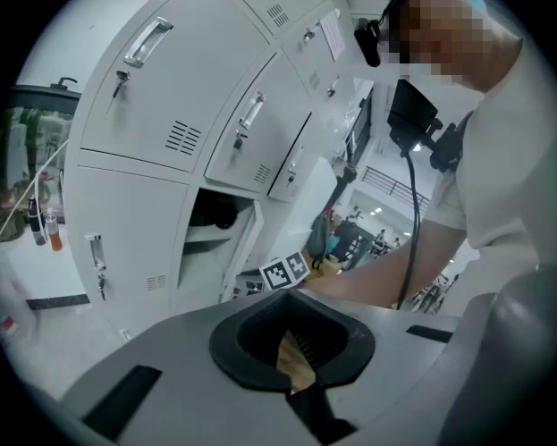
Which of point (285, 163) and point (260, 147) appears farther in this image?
point (285, 163)

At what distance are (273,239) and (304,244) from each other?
1.696 ft

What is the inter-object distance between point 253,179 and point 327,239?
0.97m

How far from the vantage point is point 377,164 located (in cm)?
469.9

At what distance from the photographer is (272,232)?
0.81m

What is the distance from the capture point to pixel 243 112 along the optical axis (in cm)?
29.5

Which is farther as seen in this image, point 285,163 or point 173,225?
point 285,163

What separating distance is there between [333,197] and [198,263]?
5.351ft

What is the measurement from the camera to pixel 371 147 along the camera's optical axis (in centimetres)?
435.9

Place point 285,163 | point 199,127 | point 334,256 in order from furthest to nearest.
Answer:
1. point 334,256
2. point 285,163
3. point 199,127

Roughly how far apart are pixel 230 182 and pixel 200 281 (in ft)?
1.55

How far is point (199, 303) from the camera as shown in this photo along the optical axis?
0.60m

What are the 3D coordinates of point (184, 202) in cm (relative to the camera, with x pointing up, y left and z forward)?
(5.6, 25.5, 32.8)

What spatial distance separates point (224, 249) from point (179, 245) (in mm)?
321

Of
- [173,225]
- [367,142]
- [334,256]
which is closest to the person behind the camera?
[173,225]

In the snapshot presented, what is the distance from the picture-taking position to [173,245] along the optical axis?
0.36m

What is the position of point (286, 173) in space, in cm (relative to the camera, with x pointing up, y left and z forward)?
(22.3, -3.6, 59.2)

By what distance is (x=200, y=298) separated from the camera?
590mm

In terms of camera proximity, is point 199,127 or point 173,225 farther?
point 173,225

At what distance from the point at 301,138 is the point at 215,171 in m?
0.41

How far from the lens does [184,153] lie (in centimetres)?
26.3

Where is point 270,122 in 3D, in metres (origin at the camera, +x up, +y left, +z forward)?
(0.323, 0.028, 0.380)

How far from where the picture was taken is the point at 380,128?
3513 mm
